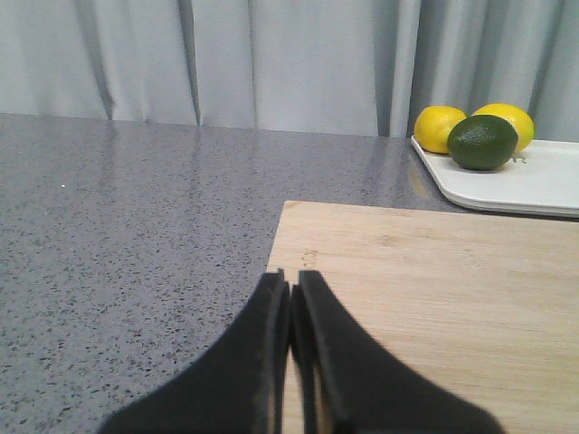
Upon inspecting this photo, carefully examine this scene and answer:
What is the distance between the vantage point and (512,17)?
644mm

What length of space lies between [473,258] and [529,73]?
47.8cm

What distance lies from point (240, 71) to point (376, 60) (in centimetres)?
20.1

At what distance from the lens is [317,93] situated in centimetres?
66.7

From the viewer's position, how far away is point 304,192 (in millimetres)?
448

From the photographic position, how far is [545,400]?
0.620 ft

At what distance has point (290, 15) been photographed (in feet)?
2.06

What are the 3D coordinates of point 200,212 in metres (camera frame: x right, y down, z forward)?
(-0.079, 0.013, 0.390)

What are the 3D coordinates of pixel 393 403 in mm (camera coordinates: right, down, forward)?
(14, 29, 62)

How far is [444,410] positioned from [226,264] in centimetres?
25.7

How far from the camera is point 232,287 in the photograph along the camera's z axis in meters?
0.28

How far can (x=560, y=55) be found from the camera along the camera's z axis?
2.186 ft

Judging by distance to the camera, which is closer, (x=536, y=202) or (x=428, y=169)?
(x=536, y=202)

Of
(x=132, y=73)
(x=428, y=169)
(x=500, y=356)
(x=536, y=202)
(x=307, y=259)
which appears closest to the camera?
(x=500, y=356)

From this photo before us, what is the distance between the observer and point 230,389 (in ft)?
0.21

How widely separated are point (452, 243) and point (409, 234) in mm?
31

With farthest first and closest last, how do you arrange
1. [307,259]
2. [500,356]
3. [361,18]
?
[361,18] > [307,259] > [500,356]

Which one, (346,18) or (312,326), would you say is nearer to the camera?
(312,326)

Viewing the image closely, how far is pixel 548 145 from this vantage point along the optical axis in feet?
2.09

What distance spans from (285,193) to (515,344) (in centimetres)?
26.0

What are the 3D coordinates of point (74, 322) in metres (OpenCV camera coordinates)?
(-0.118, 0.068, 0.244)

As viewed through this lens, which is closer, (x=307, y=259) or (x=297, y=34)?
(x=307, y=259)

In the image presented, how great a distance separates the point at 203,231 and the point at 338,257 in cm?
11.9
